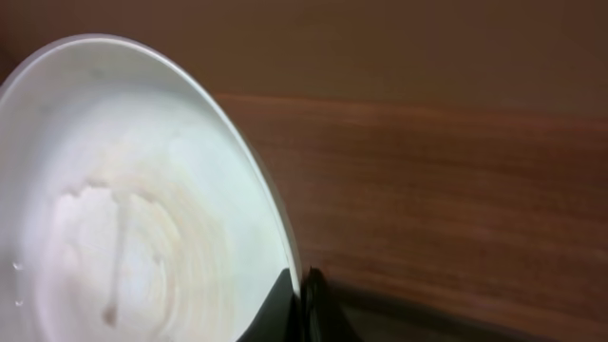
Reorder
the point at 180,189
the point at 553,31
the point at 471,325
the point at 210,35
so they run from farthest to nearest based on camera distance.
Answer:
1. the point at 210,35
2. the point at 553,31
3. the point at 471,325
4. the point at 180,189

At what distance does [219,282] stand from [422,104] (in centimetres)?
36.1

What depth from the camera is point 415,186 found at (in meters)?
0.338

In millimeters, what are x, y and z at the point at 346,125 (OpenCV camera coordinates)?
(60, -58, 410)

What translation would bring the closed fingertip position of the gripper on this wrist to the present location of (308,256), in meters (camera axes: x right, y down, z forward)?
(0.007, 0.051, 0.212)

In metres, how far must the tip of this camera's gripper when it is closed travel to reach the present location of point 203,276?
0.062

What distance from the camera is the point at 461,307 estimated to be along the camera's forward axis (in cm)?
25.9

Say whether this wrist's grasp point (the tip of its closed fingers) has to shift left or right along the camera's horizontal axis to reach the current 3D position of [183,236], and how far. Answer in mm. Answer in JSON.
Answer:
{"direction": "left", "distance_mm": 54}

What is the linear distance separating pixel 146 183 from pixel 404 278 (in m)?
0.233

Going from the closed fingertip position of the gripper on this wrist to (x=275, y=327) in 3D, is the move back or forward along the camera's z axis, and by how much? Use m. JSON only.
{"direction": "back", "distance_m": 0.035}

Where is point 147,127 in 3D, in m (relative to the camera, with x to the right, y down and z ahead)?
(-0.072, -0.020, 0.145)

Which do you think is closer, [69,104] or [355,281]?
[69,104]

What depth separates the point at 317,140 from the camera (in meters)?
0.402

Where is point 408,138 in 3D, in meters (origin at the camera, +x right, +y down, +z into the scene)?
(0.132, -0.039, 0.382)

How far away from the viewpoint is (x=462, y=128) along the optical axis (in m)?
0.378

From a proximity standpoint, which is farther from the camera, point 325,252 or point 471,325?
point 325,252

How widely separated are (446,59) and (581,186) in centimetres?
18.9

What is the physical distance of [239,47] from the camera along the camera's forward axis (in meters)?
0.412

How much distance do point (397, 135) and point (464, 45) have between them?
0.396 feet

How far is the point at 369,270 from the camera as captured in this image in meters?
0.289

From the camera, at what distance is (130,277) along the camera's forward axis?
0.496ft

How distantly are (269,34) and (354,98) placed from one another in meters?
0.141

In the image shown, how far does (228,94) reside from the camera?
1.604 ft

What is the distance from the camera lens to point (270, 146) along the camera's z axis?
0.407 meters

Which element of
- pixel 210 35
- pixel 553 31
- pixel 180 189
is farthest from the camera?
pixel 210 35

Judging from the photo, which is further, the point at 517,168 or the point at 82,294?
the point at 517,168

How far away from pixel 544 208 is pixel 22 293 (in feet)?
1.362
